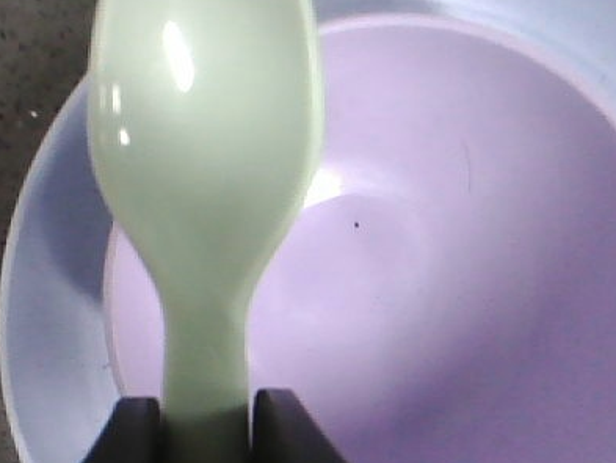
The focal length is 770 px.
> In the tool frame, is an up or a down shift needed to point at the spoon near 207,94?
Up.
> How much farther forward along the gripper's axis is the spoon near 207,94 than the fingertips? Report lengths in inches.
0.4 in.
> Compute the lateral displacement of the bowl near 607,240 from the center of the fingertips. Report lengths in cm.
10.0 cm to the right.
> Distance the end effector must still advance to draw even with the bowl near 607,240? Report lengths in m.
0.078 m.
